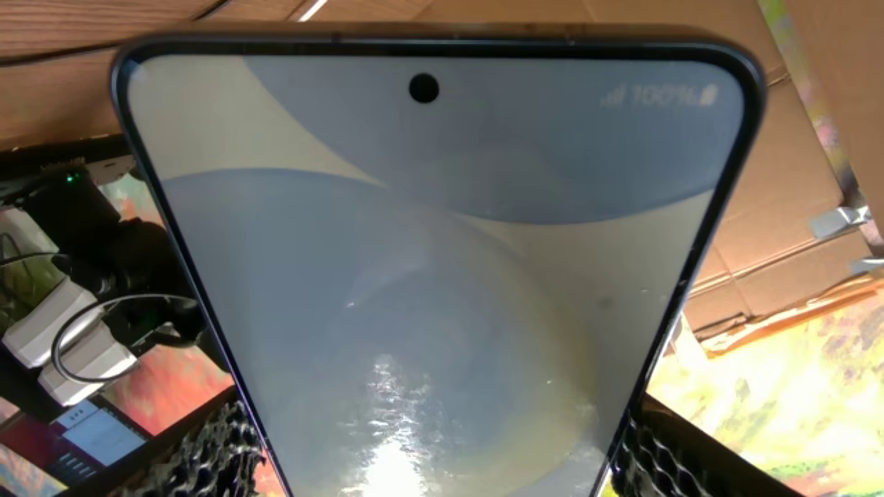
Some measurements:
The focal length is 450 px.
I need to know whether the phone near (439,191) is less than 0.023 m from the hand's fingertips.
No
